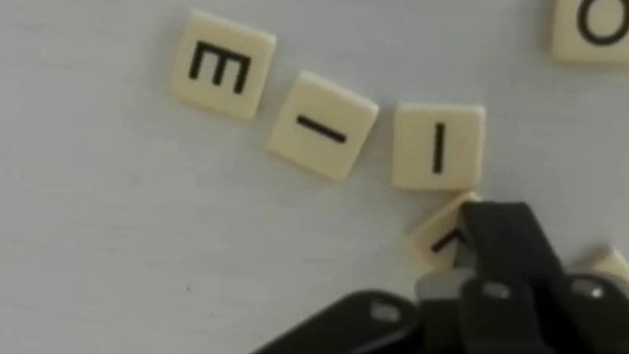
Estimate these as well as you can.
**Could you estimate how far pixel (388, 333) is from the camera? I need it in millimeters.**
~115 millimeters.

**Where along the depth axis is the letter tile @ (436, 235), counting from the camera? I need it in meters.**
~0.174 meters.

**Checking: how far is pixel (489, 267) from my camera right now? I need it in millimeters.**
~137 millimeters.

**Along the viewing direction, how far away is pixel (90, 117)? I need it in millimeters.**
~173 millimeters.

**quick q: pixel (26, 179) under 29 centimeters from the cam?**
Yes.

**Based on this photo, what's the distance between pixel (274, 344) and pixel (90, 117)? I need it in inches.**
~3.2 inches.

